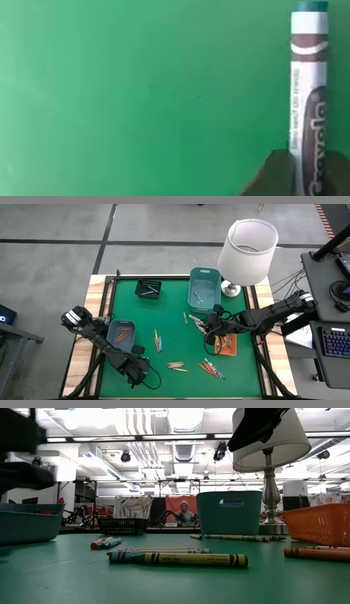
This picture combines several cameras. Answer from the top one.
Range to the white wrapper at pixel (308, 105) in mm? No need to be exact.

91

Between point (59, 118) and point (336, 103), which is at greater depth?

point (59, 118)

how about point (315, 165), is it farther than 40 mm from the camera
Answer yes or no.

Yes

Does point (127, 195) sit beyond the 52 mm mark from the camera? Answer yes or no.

Yes

